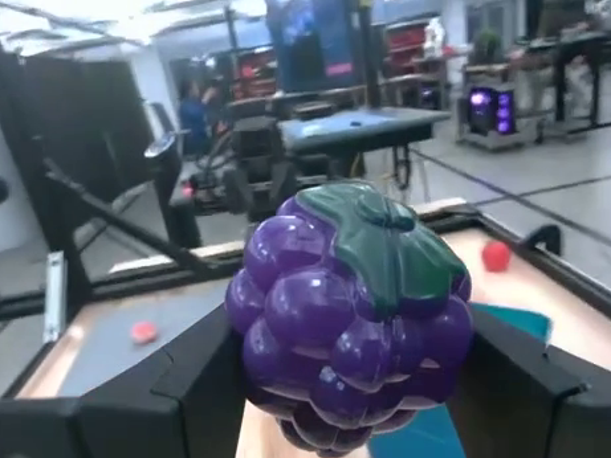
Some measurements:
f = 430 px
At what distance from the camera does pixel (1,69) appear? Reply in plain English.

The depth is 62 centimeters.

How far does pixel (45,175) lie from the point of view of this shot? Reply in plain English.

68 centimeters from the camera.

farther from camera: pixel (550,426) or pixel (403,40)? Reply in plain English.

Pixel (403,40) is farther.

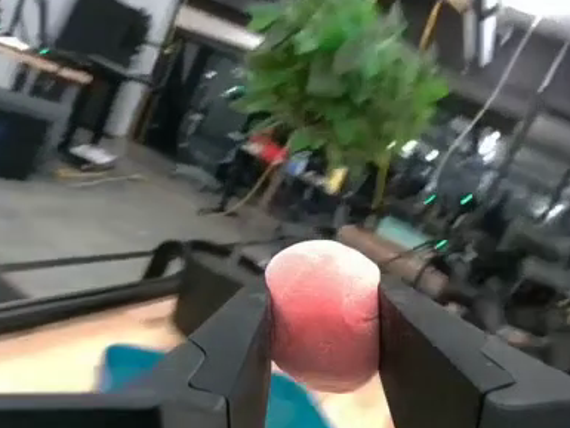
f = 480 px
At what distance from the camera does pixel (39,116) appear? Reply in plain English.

The depth is 325 centimeters.

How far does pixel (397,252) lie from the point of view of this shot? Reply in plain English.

224 centimeters from the camera.

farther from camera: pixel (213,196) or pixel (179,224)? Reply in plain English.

Pixel (213,196) is farther.

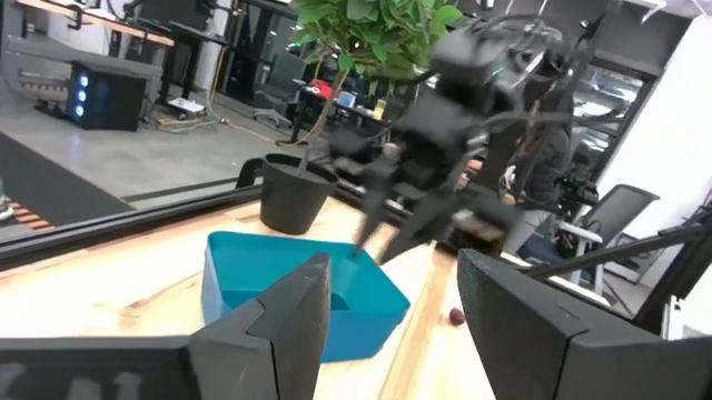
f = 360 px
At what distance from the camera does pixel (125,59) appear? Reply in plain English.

The depth is 317 centimeters.

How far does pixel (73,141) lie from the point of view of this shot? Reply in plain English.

256 centimeters from the camera.

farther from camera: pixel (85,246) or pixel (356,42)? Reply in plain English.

Pixel (356,42) is farther.

